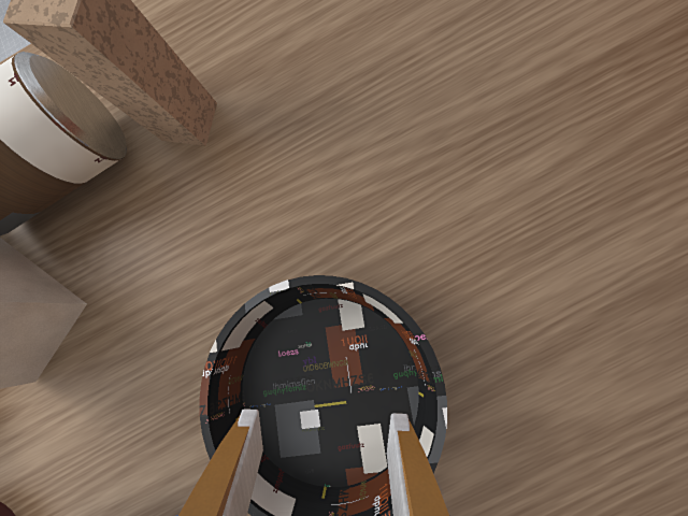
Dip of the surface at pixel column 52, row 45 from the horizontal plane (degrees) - 90 deg
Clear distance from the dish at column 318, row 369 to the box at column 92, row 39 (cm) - 12 cm
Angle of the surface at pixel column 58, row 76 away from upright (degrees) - 0 deg
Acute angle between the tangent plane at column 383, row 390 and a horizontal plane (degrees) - 0 deg
